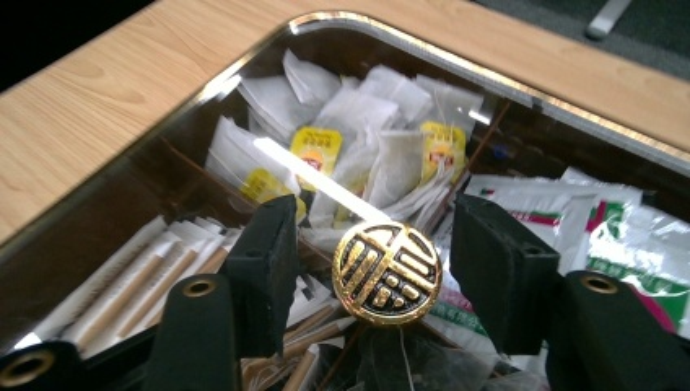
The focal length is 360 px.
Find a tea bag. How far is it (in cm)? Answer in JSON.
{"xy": [314, 83], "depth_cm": 20.2}
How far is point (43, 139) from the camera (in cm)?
23.8
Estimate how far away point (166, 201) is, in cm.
17.8
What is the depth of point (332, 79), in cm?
21.4
